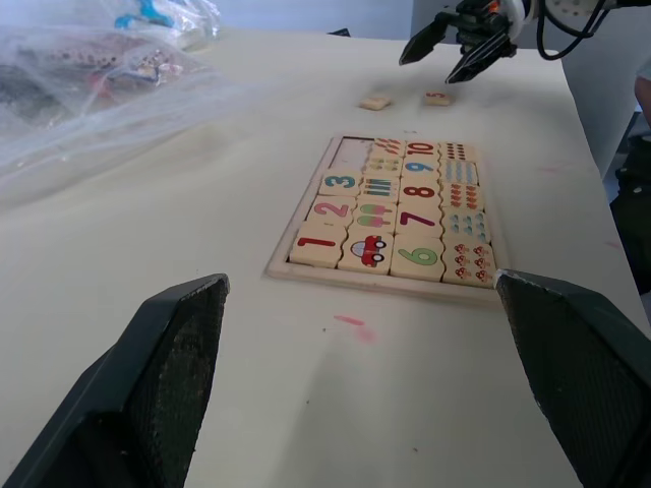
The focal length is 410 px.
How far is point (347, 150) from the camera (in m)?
0.34
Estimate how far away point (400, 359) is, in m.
0.18
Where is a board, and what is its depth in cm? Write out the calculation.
Location: (414, 193)
Edge pixels: (300, 202), (501, 228)
Apparent size = √((501 − 300)² + (228 − 202)²) = 203 px
Physical size ≈ 13.1 cm
Distance from the camera = focal length × physical size / apparent size = 410 × 13.1 / 203 = 26.5 cm
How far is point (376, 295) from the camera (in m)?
0.21
